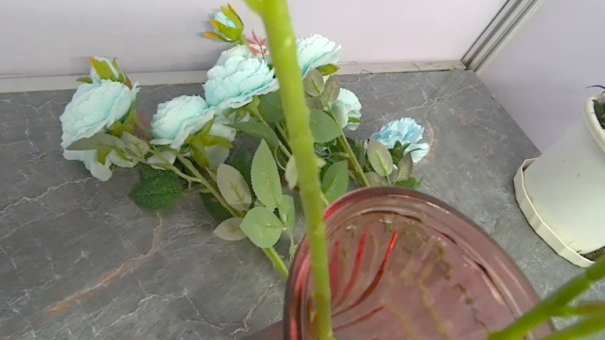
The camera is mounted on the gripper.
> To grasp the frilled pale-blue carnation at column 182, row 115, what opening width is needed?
1.4 inches
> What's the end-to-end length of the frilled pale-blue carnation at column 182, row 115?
2.2 inches
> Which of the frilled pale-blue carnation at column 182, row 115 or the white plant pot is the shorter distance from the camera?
the frilled pale-blue carnation
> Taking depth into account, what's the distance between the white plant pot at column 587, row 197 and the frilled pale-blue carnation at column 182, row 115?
18.2 inches
